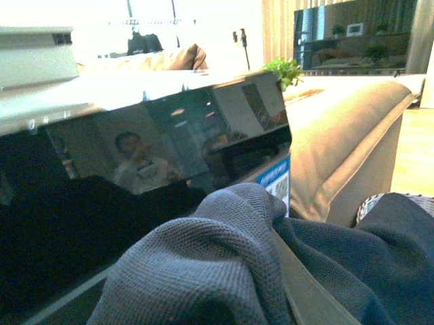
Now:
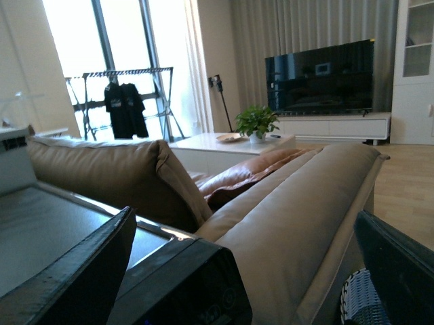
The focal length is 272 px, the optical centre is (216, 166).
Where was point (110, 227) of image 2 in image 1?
on the gripper
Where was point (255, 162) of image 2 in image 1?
hidden
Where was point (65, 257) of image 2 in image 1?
on the gripper
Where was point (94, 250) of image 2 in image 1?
on the gripper
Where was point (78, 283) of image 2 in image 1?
on the gripper
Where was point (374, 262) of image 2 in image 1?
on the gripper
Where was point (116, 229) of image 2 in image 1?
on the gripper
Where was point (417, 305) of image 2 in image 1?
on the gripper
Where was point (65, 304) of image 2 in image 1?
on the gripper
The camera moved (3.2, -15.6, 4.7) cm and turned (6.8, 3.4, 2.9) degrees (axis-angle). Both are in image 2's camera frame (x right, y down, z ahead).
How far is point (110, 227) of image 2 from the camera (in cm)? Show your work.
Match in image 1: it moves with the camera, so can't triangulate
Depth ≈ 8.3 cm
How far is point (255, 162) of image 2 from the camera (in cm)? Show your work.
Match in image 1: hidden, so can't triangulate
Depth ≈ 112.2 cm
